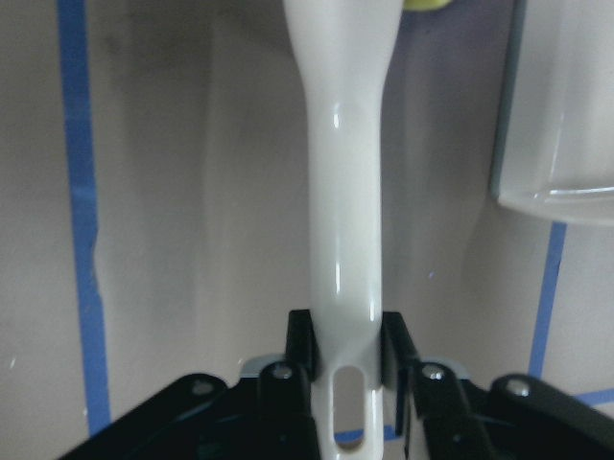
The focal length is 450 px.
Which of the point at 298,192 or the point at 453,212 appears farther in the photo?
the point at 453,212

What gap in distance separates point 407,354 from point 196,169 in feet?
0.40

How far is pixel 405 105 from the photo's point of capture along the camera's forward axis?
21.6cm

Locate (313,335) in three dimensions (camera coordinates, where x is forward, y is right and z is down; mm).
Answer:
(146, 0, 35)

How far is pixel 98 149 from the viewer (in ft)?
0.61

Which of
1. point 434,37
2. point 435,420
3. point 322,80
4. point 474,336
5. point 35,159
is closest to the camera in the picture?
point 435,420

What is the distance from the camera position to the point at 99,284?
0.20 metres

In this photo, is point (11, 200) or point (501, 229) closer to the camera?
point (11, 200)

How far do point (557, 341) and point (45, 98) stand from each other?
0.972ft

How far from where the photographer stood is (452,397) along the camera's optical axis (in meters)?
0.10

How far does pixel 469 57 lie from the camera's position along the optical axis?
21.8cm

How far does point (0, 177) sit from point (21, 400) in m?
0.10

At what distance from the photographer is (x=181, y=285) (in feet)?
0.68

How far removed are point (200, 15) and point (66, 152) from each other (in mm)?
79

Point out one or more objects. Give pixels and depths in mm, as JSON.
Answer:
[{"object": "brush handle", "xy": [344, 192], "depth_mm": 140}]

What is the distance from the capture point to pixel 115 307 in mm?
202

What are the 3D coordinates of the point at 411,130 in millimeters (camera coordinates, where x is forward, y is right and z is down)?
(219, 47, -48)

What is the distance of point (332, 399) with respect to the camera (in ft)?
0.47
